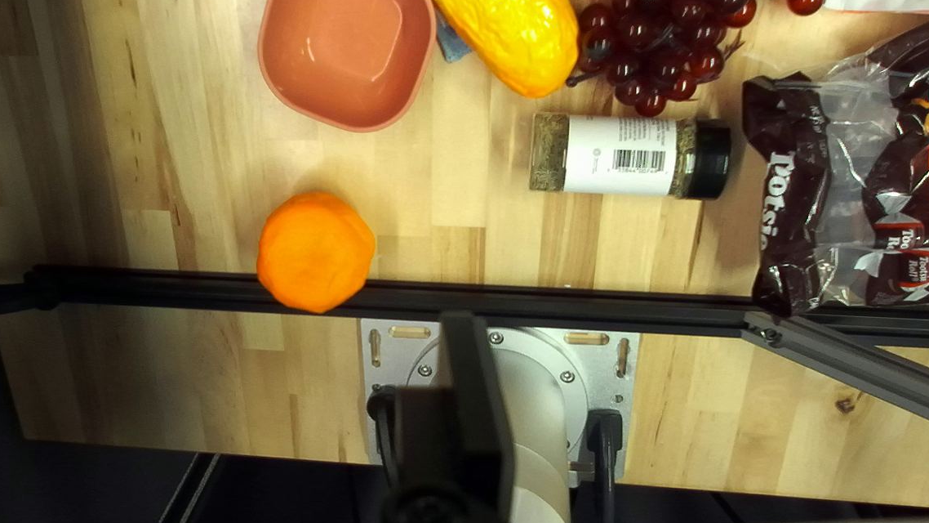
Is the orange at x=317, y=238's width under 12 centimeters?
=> yes
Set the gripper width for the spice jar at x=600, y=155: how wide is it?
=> 4.1 centimeters or so.
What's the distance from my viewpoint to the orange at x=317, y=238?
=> I'd say 51.6 centimeters.
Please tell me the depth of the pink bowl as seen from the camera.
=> Depth: 49.0 centimeters.
